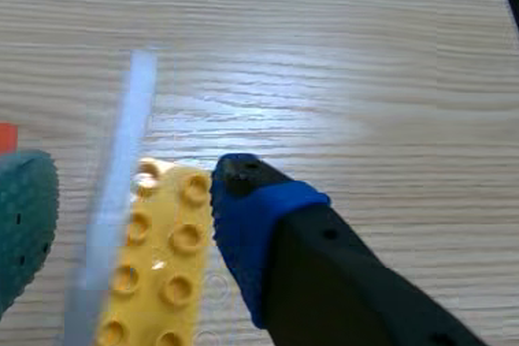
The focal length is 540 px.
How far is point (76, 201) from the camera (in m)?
0.20
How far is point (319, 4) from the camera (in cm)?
25.9
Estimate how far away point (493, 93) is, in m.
0.26
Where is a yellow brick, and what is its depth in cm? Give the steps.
Location: (151, 315)
Opposite edges: (120, 259), (203, 276)
Span in the image = sqrt((203 - 120)^2 + (276 - 259)^2) = 85 px
Actual span ≈ 2.7 cm
Depth = focal length * actual span / span in the image = 540 * 2.7 / 85 = 17.2 cm
